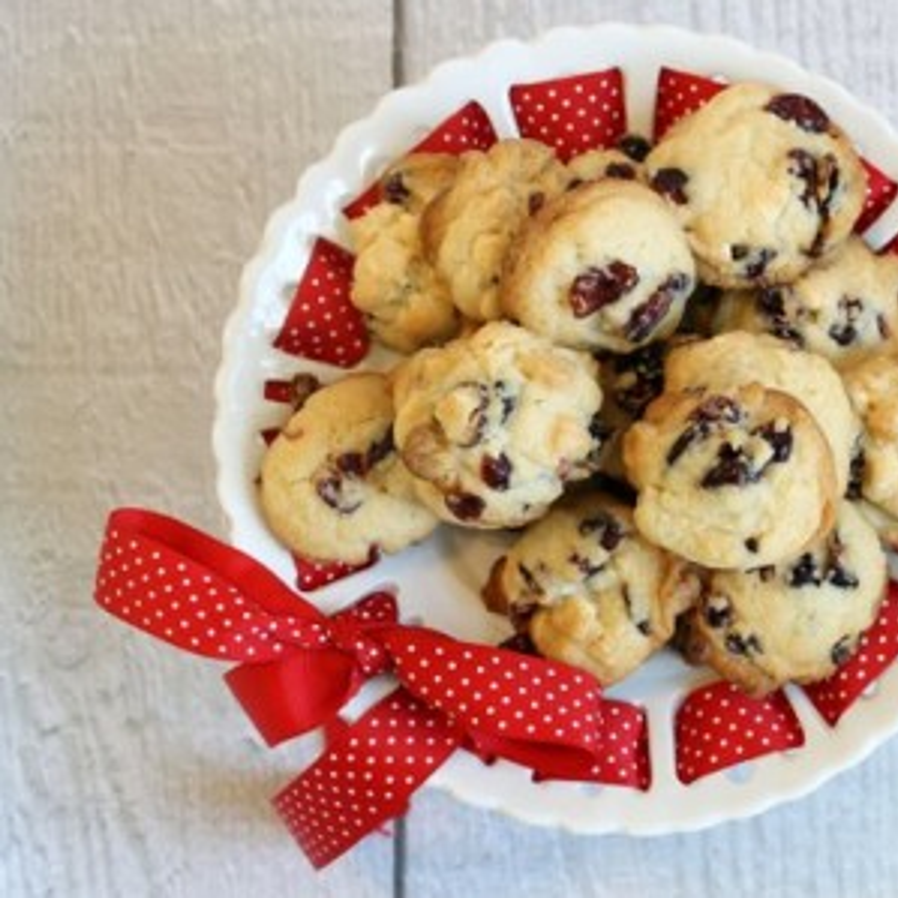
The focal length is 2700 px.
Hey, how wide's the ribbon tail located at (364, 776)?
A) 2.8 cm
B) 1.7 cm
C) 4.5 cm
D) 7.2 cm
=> A) 2.8 cm
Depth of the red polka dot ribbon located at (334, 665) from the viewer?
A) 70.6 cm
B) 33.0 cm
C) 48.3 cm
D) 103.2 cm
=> A) 70.6 cm
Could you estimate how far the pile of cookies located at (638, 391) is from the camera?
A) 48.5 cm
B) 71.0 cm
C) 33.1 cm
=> B) 71.0 cm
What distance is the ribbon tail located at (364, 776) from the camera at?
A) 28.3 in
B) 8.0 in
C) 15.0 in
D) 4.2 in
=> A) 28.3 in
